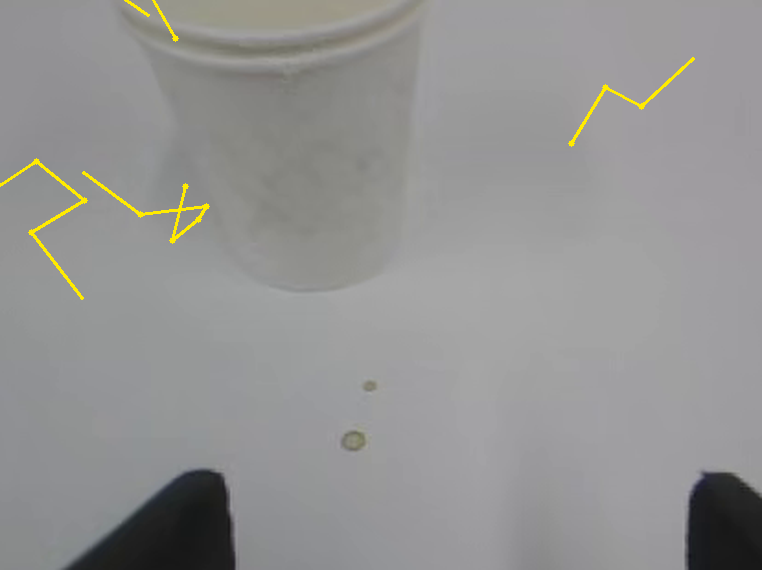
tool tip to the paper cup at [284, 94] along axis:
11.0 cm.
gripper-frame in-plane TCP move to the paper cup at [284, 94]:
Left by 4.0 cm; up by 4.3 cm.
